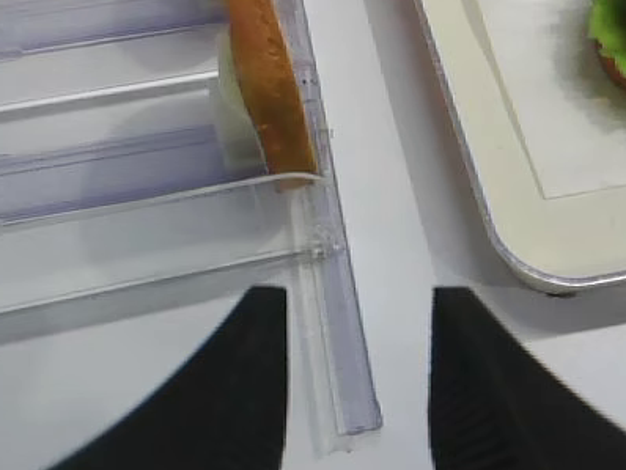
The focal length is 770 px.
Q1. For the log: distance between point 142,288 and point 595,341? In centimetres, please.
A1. 18.1

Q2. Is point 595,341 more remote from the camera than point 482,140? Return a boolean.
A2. false

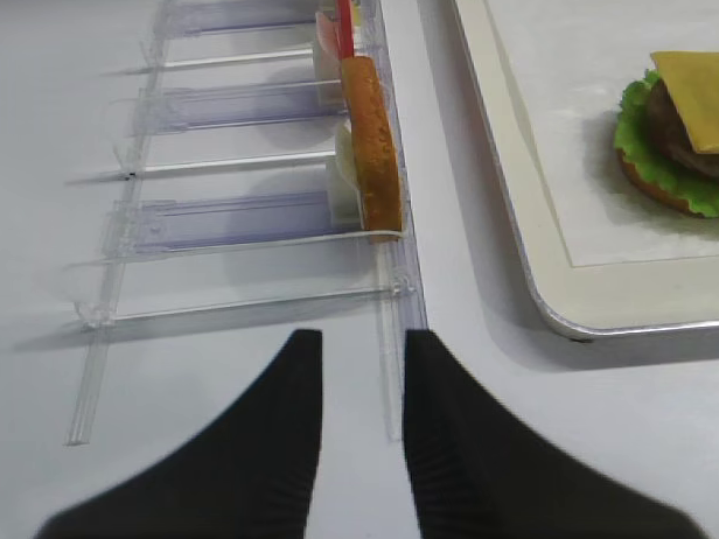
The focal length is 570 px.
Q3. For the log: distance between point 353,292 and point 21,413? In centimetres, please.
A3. 18.1

